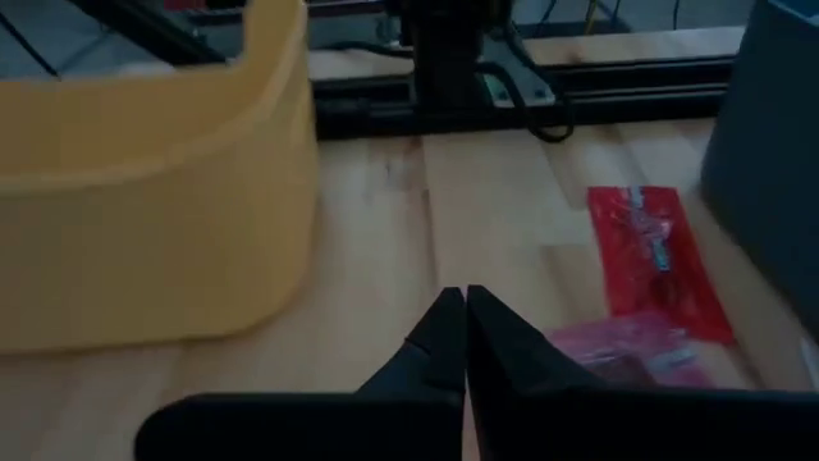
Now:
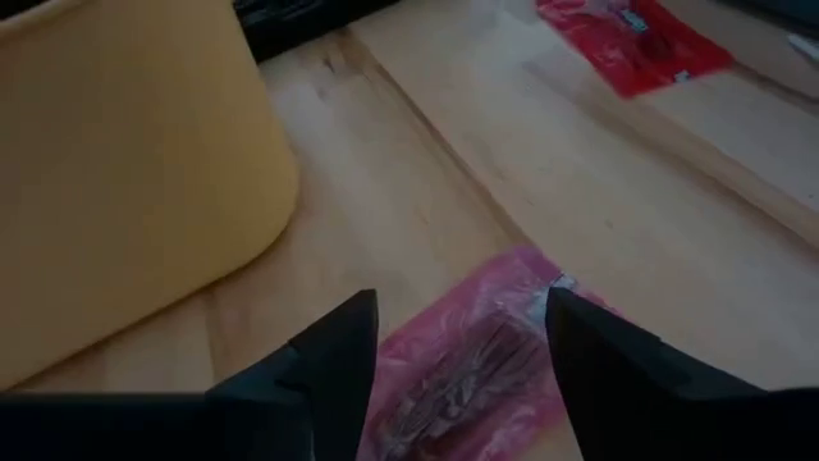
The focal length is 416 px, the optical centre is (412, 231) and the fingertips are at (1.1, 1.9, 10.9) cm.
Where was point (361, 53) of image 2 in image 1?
[418, 172]
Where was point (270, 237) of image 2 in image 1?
[262, 313]
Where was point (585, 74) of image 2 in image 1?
[592, 283]
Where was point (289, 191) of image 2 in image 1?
[291, 283]
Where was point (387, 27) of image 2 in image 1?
[453, 155]
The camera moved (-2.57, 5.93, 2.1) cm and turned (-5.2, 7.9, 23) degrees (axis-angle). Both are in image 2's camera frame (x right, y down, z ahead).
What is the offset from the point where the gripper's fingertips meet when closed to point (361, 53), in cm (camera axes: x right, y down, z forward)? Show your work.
In image 1: (418, 172)
Lens distortion: small
Without the rotation = (418, 172) rotated by (5.2, -7.9, -23) degrees = (330, 147)
Disparity in y = 147 - 53 = 94 px
Pixels from centre = 147 - 231 = -84 px
Depth = (focal length * move down - pixels from centre * move ahead) / disparity = (416 * 5.93 - (-84) * 2.1) / 94 = (2466.88 - (-176.4)) / 94 = 2643.28 / 94 = 28.1 cm
Right of the camera = (x - centre x) * depth / focal length = (361 - 412) * 28.1 / 416 = -3.4 cm
Down from the camera = (y - centre y) * depth / focal length = (53 - 231) * 28.1 / 416 = -12.0 cm
Offset = (right, down, depth) - fingertips = (-3.4, -12.0, 28.1) - (1.1, 1.9, 10.9) = (-4.5, -13.9, 17.2) cm
Between the fingers? no
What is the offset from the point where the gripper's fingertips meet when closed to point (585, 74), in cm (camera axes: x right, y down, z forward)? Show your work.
In image 1: (592, 283)
Lens distortion: small
Without the rotation = (592, 283) rotated by (5.2, -7.9, -23) degrees = (527, 185)
Disparity in y = 185 - 74 = 111 px
Pixels from centre = 185 - 231 = -46 px
Depth = (focal length * move down - pixels from centre * move ahead) / disparity = (416 * 5.93 - (-46) * 2.1) / 111 = (2466.88 - (-96.6)) / 111 = 2563.48 / 111 = 23.1 cm
Right of the camera = (x - centre x) * depth / focal length = (585 - 412) * 23.1 / 416 = 9.6 cm
Down from the camera = (y - centre y) * depth / focal length = (74 - 231) * 23.1 / 416 = -8.7 cm
Offset = (right, down, depth) - fingertips = (9.6, -8.7, 23.1) - (1.1, 1.9, 10.9) = (8.5, -10.6, 12.2) cm
Between the fingers? no
